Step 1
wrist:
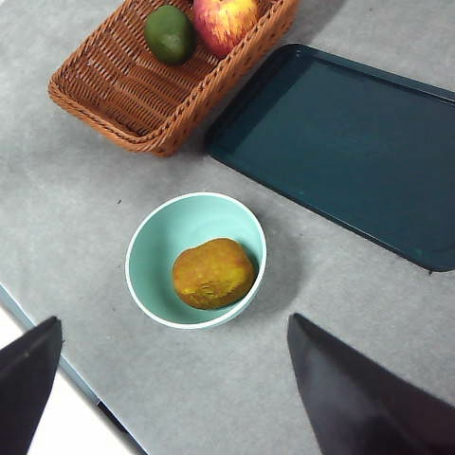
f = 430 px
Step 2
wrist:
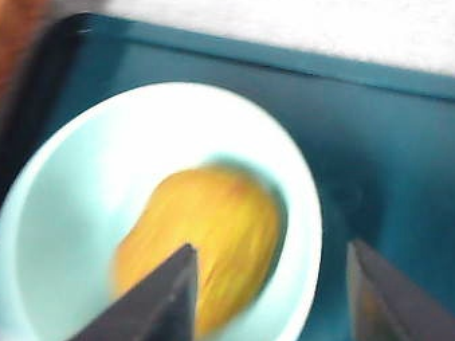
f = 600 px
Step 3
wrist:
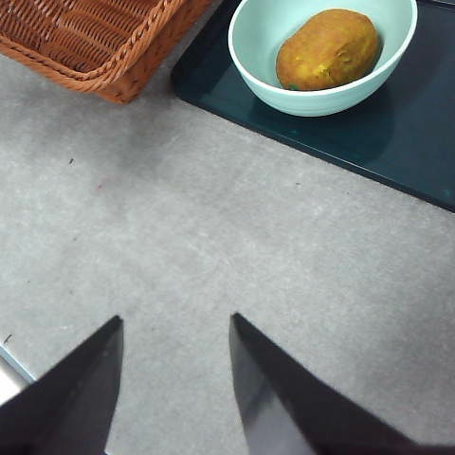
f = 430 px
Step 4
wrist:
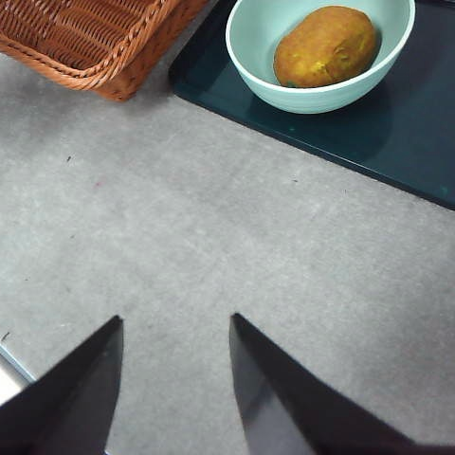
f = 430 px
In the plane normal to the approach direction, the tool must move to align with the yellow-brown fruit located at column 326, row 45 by 10 cm right and 8 cm up.
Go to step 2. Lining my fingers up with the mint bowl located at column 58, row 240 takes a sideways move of 9 cm left.
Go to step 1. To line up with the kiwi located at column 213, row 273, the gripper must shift right.
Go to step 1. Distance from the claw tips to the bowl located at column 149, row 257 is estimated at 27 cm.
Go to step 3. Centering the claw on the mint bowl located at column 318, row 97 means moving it 9 cm right and 5 cm up.
